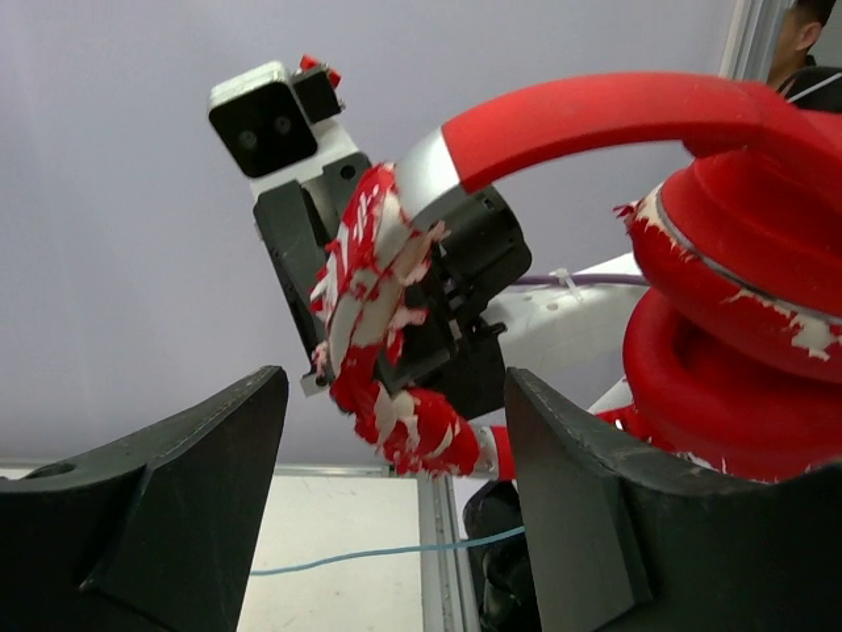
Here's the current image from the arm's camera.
(1) The headphones at [734, 296] gets reached by a sideways scan starting at the image centre if the scan goes which way, right or left? Return JSON.
Solution: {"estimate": "right"}
(2) If the items were listed from top to bottom as they appear in the image, would the headphones at [734, 296] come before the red earcup at [765, 424]? Return JSON.
Solution: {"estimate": "yes"}
